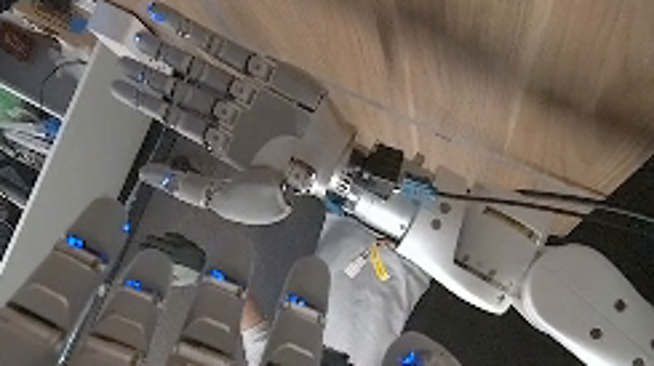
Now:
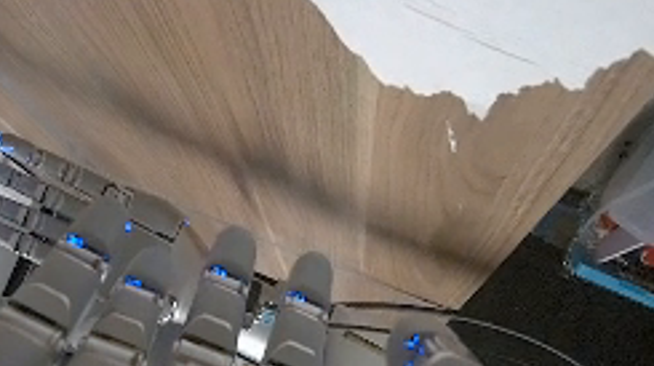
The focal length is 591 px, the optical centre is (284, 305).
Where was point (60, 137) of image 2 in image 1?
[207, 4]
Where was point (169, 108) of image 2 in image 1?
out of view
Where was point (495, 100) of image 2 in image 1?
out of view
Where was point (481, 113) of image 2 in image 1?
out of view
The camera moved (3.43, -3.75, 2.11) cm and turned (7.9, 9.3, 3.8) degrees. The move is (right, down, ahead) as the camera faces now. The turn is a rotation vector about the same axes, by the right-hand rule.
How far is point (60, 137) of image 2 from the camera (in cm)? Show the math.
Match in image 1: (207, 4)
Lens distortion: small, but non-square pixels can throw off triangulation
Depth ≈ 65.0 cm
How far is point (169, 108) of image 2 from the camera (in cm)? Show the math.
Match in image 1: out of view, so can't triangulate
Depth ≈ 43.4 cm
